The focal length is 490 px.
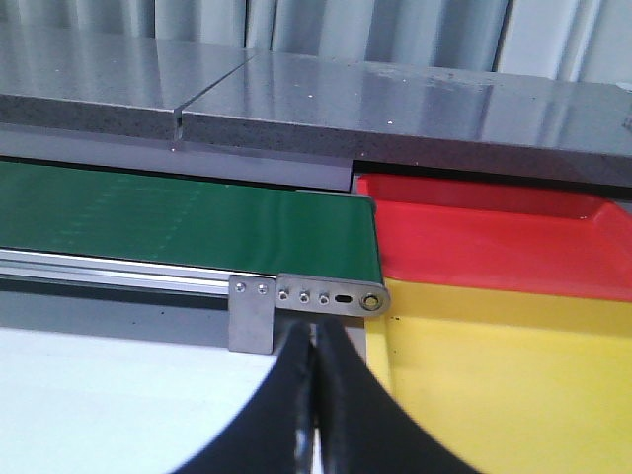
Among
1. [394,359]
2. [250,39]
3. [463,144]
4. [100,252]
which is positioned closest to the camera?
[100,252]

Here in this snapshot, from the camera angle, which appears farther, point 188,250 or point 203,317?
point 203,317

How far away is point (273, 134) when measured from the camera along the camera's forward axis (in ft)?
1.971

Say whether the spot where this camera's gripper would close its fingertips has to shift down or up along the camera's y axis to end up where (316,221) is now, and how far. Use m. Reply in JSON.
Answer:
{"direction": "up", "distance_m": 0.035}

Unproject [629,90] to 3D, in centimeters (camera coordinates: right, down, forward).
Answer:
(69.2, -29.6, 107.2)

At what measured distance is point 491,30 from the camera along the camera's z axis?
1156mm

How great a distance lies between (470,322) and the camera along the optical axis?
41.7cm

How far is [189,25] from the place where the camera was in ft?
3.920

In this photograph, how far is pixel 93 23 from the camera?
3.934ft

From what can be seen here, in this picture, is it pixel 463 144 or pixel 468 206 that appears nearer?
pixel 463 144

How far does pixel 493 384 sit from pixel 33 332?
1.128 ft

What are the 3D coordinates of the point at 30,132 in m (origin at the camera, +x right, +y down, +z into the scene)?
(-0.363, -0.119, 0.630)

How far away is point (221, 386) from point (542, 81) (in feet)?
3.318

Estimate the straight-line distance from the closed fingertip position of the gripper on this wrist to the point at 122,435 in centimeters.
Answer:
23.5

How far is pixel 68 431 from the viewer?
296 mm

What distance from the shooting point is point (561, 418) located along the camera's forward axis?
1.085ft

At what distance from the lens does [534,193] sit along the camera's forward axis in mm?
618

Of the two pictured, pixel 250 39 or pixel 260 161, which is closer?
pixel 260 161

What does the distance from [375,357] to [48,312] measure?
261 millimetres

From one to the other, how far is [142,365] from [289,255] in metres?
0.130

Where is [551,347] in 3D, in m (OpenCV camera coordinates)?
(0.194, 0.099, 0.398)

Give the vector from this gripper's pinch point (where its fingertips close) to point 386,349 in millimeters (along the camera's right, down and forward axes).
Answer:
(48, 55, 225)

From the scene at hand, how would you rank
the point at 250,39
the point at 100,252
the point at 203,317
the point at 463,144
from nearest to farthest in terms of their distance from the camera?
the point at 100,252, the point at 203,317, the point at 463,144, the point at 250,39

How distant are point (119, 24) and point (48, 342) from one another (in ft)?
3.452

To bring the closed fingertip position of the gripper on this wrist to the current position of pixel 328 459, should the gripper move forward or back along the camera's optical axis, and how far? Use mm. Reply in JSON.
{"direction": "back", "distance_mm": 30}

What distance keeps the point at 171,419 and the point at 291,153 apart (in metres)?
0.384

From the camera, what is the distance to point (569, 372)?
0.372 metres
